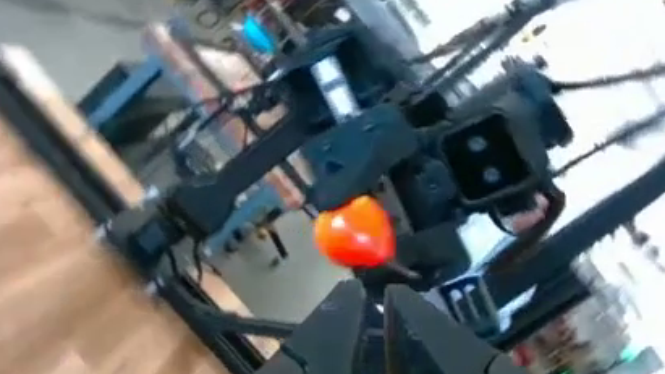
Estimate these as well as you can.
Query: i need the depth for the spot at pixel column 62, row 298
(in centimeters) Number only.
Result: 59.9
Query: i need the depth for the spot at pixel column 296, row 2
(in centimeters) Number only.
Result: 518.5
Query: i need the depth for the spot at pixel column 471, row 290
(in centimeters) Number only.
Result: 28.5
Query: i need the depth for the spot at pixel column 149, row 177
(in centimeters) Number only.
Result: 245.9
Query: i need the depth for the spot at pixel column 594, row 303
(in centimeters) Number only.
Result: 450.7
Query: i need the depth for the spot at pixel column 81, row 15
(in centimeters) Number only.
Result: 357.9
